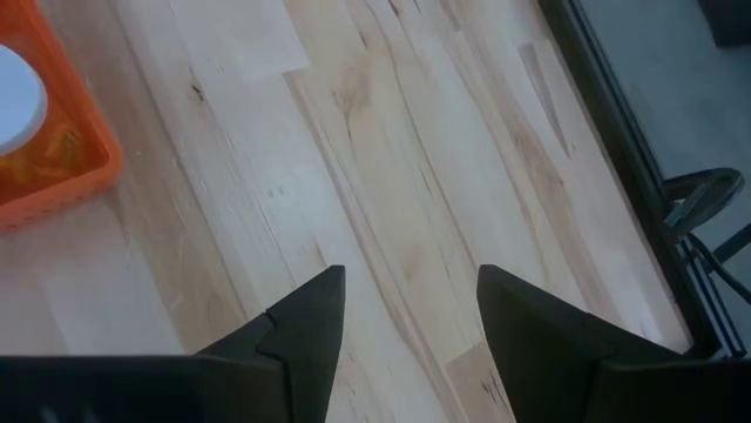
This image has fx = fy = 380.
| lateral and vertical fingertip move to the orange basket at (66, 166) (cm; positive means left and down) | 13.6, -2.0 |
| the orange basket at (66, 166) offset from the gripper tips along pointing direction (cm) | 5.2 |
